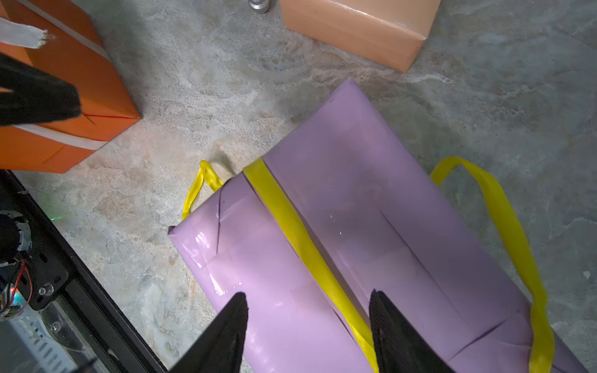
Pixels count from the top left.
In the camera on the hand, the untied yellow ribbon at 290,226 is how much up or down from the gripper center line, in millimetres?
Moving 7 mm up aligns it.

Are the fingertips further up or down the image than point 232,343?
In the image, the fingertips appear further up.

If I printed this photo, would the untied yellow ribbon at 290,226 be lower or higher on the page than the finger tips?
The untied yellow ribbon at 290,226 is higher in the photo.

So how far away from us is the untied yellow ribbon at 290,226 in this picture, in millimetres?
133 mm, roughly.

